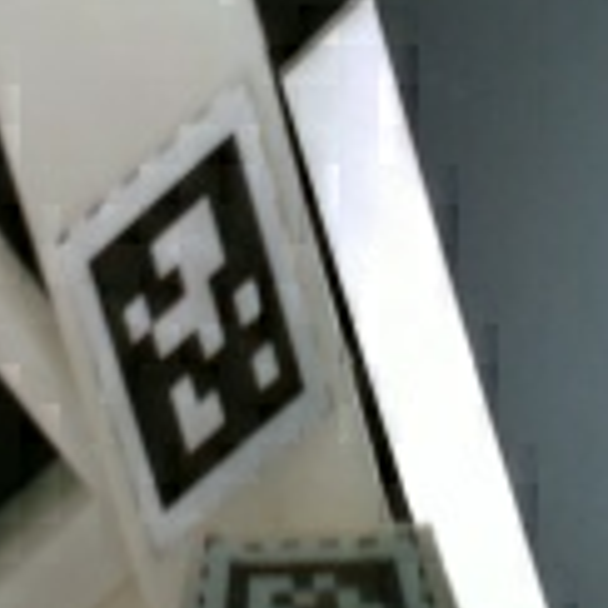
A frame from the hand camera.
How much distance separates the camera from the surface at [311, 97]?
The surface at [311, 97] appears at a camera distance of 159 millimeters.
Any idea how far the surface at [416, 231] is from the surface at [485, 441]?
The estimated distance from the surface at [485, 441] to the surface at [416, 231] is 30 millimeters.
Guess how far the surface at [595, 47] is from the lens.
The estimated depth of the surface at [595, 47] from the camera is 192 millimeters.
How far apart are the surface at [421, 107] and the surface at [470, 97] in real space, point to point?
Going straight from the surface at [421, 107] to the surface at [470, 97] covers 12 millimeters.
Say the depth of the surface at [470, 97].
The camera's distance to the surface at [470, 97] comes out to 192 millimeters.
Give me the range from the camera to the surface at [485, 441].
Measured from the camera, the surface at [485, 441] is 170 millimeters away.
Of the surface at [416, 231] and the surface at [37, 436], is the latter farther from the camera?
yep
